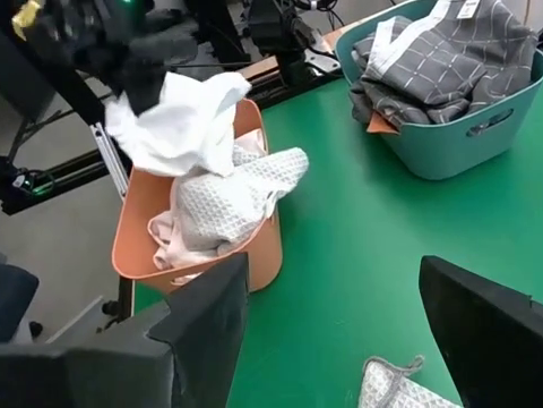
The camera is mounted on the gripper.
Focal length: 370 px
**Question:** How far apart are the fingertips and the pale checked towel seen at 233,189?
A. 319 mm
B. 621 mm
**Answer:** A

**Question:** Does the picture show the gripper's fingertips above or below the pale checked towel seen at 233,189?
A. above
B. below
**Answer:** B

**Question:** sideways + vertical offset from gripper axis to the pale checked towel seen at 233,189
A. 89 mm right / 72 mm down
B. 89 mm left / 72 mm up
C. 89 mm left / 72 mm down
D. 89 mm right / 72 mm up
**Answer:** C

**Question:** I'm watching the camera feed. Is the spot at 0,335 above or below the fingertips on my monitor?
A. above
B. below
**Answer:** B

